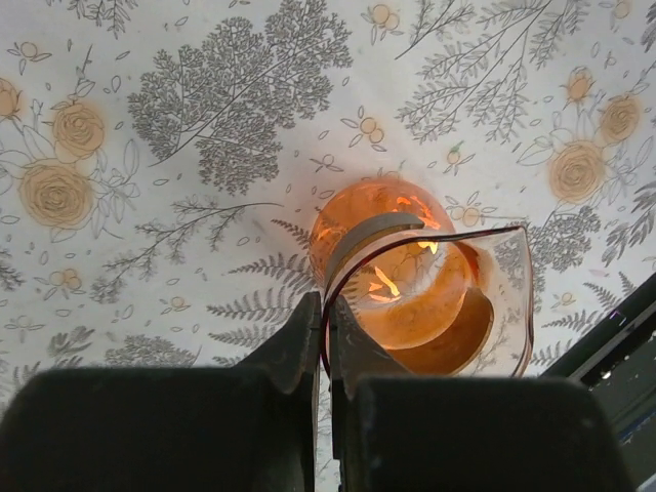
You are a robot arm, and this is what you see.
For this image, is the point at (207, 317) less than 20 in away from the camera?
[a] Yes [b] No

a

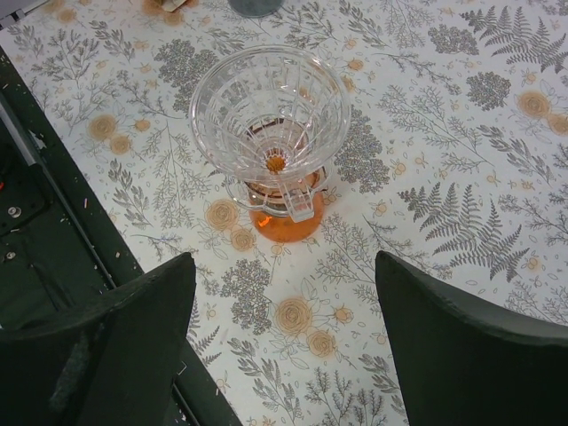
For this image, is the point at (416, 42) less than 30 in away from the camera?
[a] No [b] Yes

b

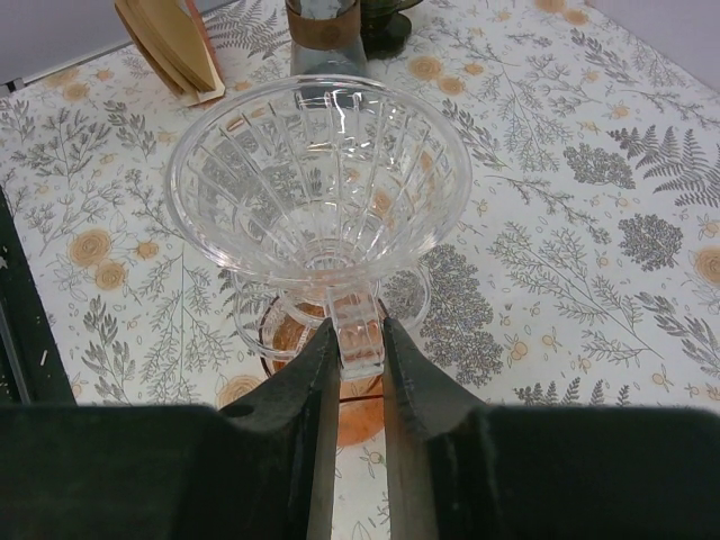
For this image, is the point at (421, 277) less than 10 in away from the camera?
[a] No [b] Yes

a

